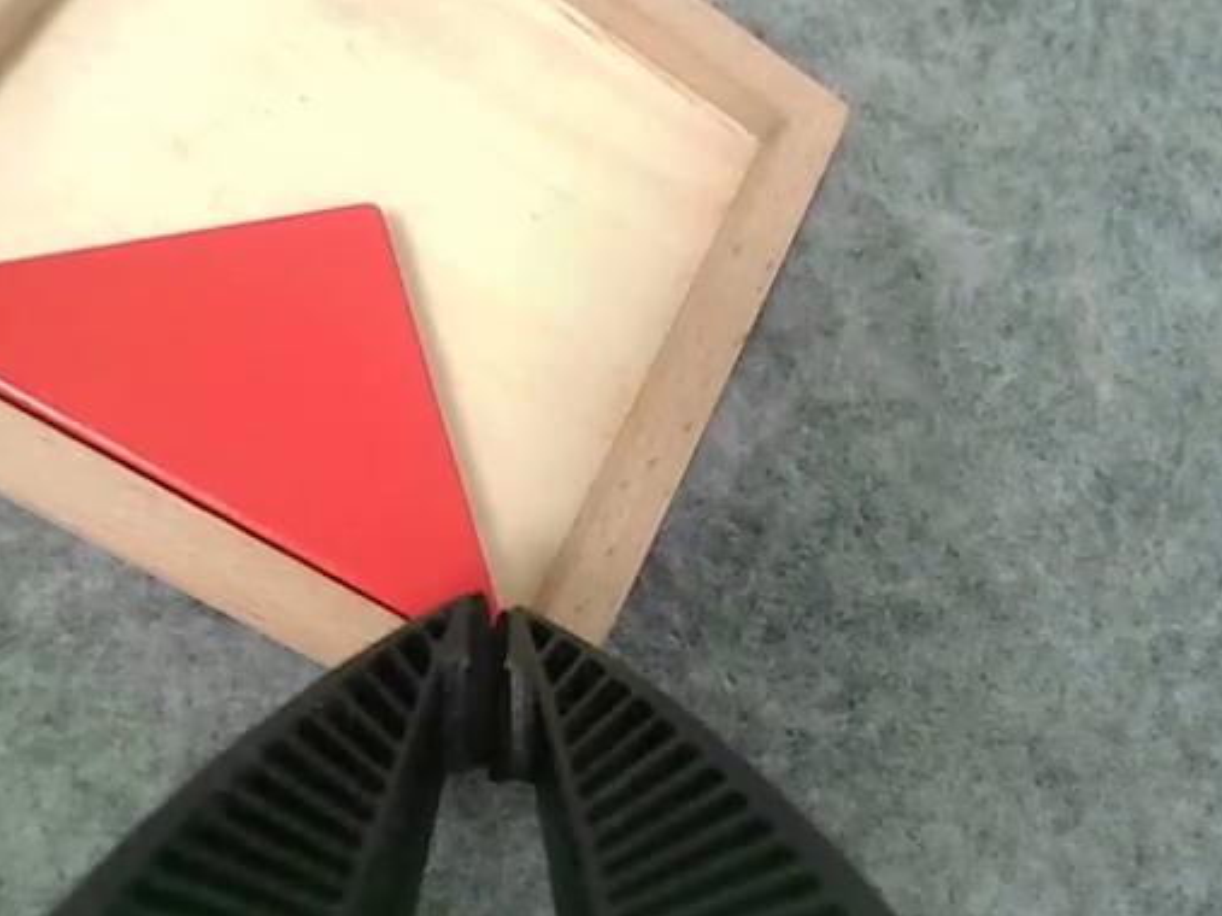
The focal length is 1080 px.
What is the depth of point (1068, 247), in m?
0.207
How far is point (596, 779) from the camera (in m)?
0.103
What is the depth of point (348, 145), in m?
0.165
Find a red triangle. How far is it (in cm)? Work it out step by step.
Pixel: (218, 389)
Edge pixels: (148, 476), (291, 216)
Size in the image = √((291 - 148)² + (476 - 216)²) = 297 px
Real size ≈ 4.1 cm
Distance = focal length · real size / size in the image = 1080 · 4.1 / 297 = 14.9 cm
